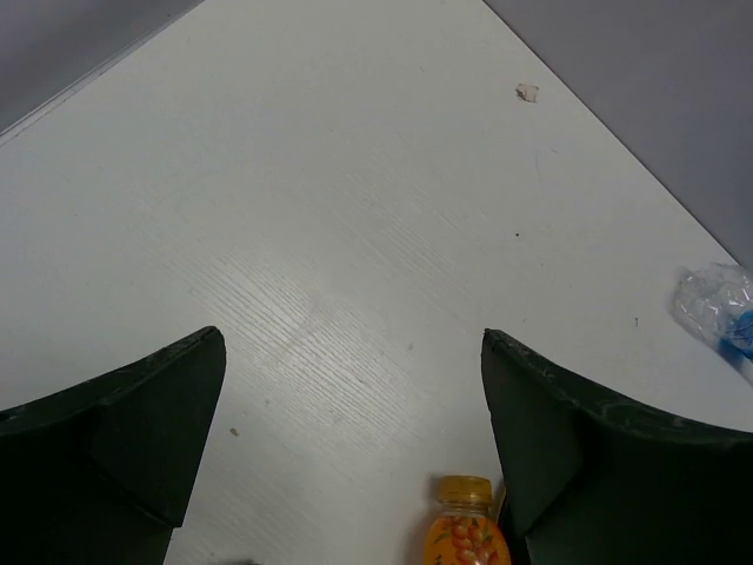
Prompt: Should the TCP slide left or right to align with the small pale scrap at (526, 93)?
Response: Right.

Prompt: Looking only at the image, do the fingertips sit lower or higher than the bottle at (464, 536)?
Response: Higher.

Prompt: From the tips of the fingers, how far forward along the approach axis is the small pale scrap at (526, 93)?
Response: About 38.6 centimeters.

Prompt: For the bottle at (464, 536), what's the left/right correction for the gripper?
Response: Right 7.2 centimeters.

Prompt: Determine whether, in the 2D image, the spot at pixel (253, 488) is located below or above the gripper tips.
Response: Below.

